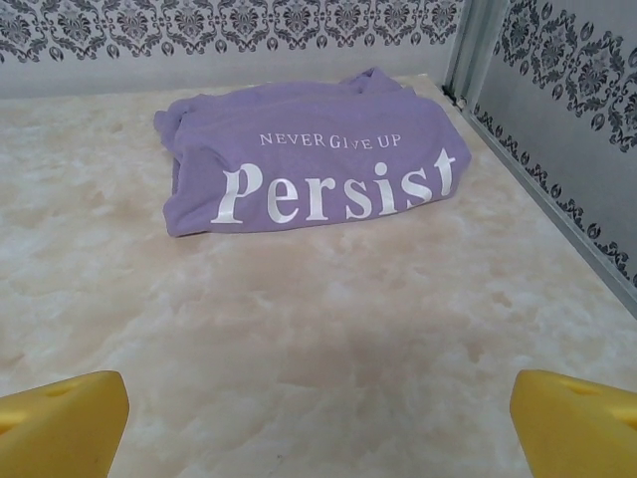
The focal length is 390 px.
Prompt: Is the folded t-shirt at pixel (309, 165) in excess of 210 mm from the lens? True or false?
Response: true

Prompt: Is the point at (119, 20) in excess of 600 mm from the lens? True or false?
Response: false

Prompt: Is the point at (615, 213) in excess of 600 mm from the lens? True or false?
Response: false

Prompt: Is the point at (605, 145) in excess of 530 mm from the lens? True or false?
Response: false

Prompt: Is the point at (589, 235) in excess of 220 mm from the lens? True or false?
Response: true

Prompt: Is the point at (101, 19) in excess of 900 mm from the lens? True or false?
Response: false

